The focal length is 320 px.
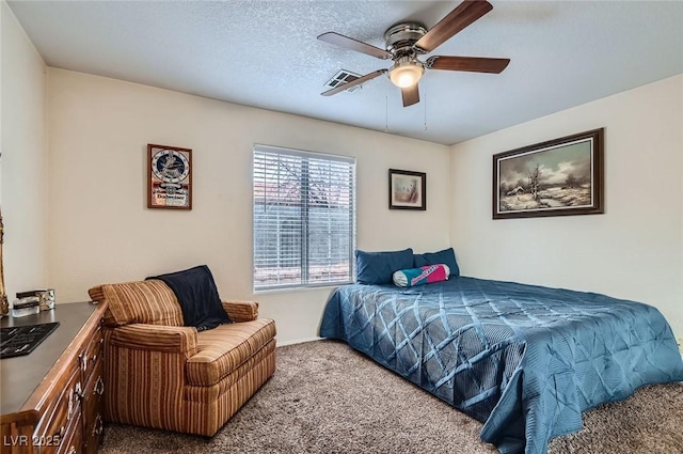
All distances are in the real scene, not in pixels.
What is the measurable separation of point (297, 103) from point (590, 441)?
3320mm

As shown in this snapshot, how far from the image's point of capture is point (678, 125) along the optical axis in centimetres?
260

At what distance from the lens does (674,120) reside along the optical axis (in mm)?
2613

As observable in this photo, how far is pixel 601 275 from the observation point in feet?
10.1

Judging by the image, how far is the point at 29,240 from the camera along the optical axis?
6.98ft

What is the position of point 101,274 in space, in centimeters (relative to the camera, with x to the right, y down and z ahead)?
(-194, 38, 262)

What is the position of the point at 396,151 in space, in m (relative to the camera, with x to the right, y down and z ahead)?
(0.72, -0.99, 4.21)

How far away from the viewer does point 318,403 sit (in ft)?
7.36

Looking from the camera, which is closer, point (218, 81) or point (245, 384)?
point (245, 384)

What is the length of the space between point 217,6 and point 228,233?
1908 millimetres

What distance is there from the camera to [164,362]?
74.1 inches

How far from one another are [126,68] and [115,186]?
3.03 ft

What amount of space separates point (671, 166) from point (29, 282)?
4850mm

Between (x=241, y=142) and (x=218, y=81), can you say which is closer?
(x=218, y=81)

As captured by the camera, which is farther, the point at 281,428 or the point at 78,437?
the point at 281,428

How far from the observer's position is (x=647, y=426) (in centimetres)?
195

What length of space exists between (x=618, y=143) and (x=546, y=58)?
1.31 metres

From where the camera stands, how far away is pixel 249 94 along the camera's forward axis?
2.96 meters

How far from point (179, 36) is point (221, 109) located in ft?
3.48

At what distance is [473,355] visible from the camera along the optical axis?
2.05 m

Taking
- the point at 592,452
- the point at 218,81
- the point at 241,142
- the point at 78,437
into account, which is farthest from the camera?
the point at 241,142

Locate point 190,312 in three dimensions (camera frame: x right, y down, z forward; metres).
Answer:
(-1.13, 0.64, 2.42)

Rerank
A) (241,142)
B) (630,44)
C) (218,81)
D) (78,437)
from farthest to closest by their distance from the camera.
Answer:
1. (241,142)
2. (218,81)
3. (630,44)
4. (78,437)
